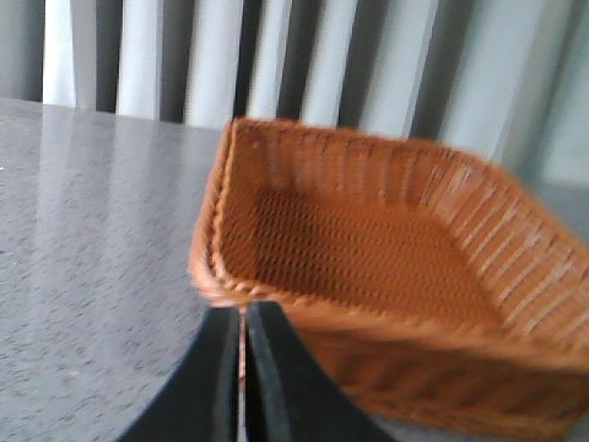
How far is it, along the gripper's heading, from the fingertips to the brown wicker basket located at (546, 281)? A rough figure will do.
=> Around 0.24 m forward.
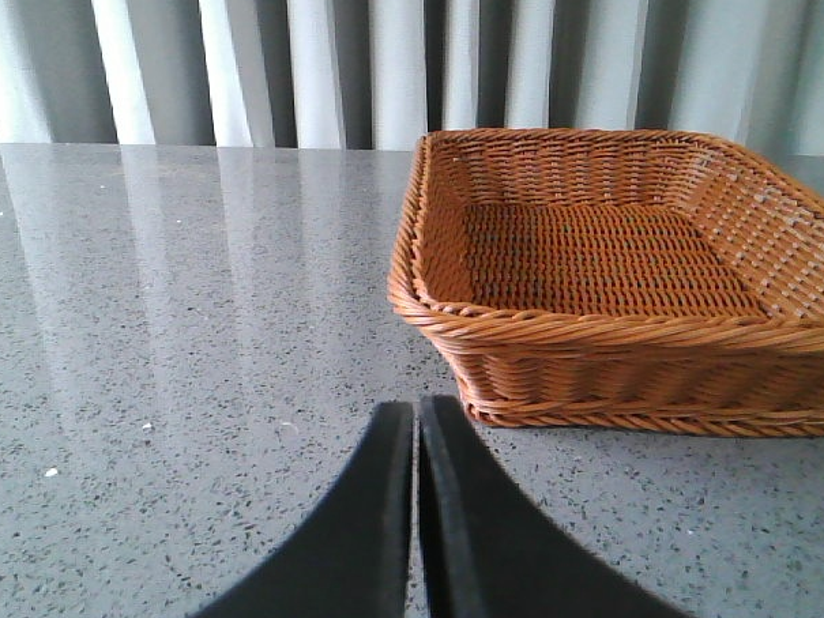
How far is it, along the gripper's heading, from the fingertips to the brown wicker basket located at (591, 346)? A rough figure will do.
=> Around 0.13 m forward.
